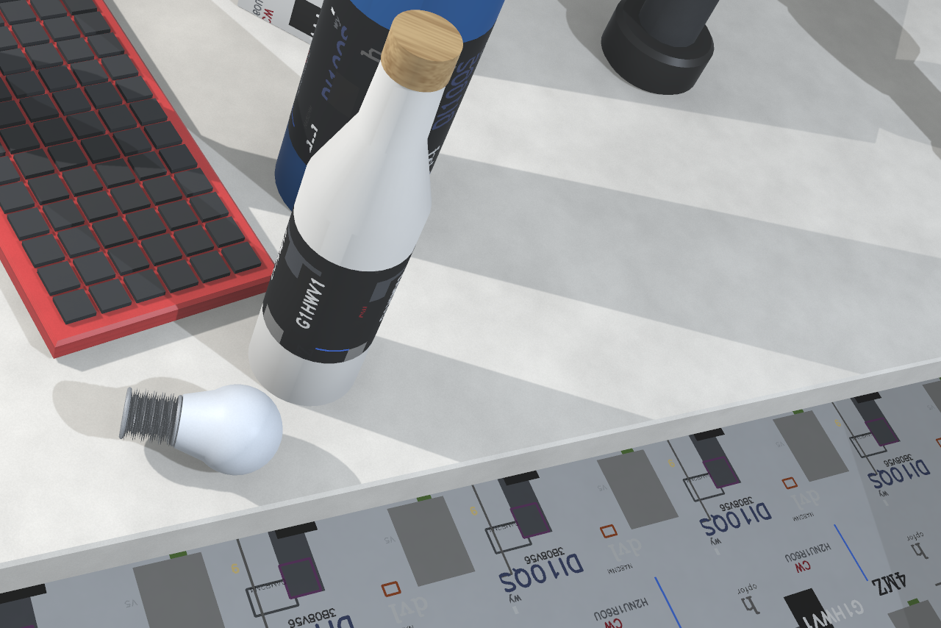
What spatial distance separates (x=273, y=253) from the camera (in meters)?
0.716

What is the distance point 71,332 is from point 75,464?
0.069 meters

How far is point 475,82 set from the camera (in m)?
0.863

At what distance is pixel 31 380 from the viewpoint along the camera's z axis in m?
0.619

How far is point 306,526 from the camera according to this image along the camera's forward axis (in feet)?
5.322

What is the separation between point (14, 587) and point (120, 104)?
0.943 ft

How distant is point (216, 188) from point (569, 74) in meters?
0.303

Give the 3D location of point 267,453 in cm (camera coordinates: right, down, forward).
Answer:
(-9.7, 6.7, 60.3)

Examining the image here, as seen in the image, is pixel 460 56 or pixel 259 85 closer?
pixel 460 56

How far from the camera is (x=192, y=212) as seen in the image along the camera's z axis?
0.692 meters

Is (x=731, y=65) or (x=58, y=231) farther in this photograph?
(x=731, y=65)

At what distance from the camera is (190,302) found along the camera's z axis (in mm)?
661

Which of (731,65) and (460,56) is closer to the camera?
(460,56)

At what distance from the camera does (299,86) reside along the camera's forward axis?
2.303 ft

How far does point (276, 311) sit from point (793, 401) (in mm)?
353

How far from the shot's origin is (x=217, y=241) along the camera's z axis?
0.686 m

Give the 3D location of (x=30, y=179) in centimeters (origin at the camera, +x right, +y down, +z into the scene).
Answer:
(-23.6, -7.2, 67.5)

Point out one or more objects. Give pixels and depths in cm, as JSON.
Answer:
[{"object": "bulb", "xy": [210, 426], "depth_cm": 59.3}]
